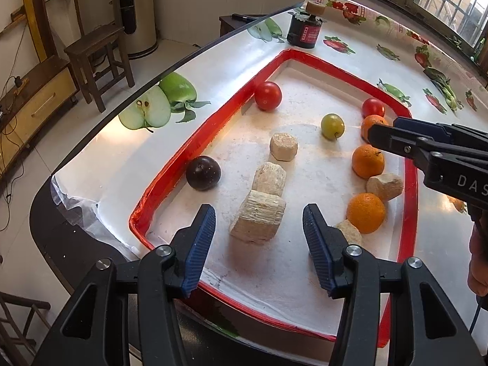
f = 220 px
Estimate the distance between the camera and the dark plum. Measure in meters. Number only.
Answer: 0.159
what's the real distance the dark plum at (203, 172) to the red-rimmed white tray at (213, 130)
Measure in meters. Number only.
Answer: 0.046
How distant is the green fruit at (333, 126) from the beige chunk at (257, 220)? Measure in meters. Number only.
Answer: 0.134
